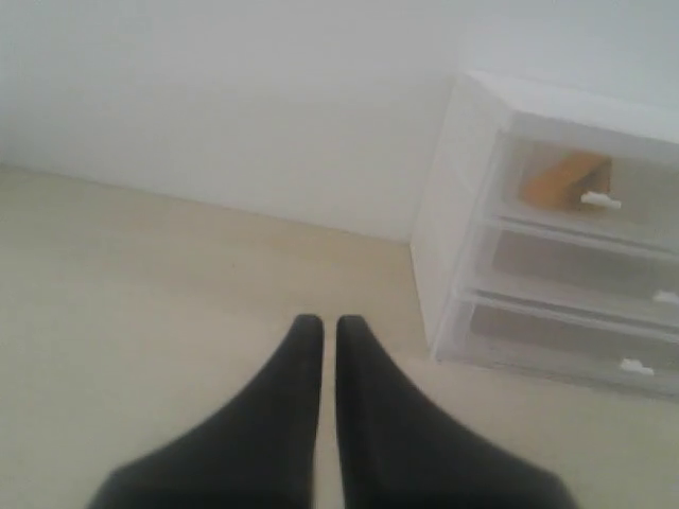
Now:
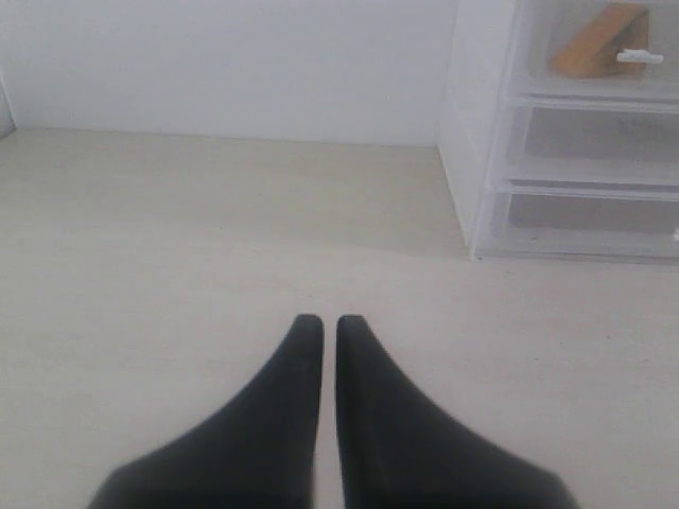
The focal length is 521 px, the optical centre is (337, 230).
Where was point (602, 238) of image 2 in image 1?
[554, 357]
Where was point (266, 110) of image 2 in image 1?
[252, 185]
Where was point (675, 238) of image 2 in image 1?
[621, 367]
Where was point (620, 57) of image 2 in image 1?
[583, 198]
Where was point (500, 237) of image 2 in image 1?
[460, 343]
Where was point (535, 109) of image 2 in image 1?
[503, 231]
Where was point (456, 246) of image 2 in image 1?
[418, 345]
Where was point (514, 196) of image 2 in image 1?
[476, 306]
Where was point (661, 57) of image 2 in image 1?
[619, 204]
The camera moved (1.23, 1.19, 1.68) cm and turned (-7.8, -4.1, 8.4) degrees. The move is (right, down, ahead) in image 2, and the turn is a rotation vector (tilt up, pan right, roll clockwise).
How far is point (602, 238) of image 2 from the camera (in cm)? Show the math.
Same point in image 1: (554, 357)
Lens distortion: small
Without the rotation = (554, 357) rotated by (7.8, 4.1, -8.4) degrees = (606, 251)
Shift in y = 251 - 238 = 13 px
Pixels from centre = 251 - 230 = 21 px
Depth = (focal length × move down - pixels from centre × move ahead) / shift = (521 × 1.19 - 21 × 1.68) / 13 = (619.99 - 35.28) / 13 = 584.71 / 13 = 45.0 cm
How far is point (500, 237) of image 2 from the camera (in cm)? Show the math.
Same point in image 1: (460, 343)
Lens distortion: small
Without the rotation = (460, 343) rotated by (7.8, 4.1, -8.4) degrees = (508, 250)
Shift in y = 250 - 237 = 13 px
Pixels from centre = 250 - 230 = 20 px
Depth = (focal length × move down - pixels from centre × move ahead) / shift = (521 × 1.19 - 20 × 1.68) / 13 = (619.99 - 33.6) / 13 = 586.39 / 13 = 45.1 cm
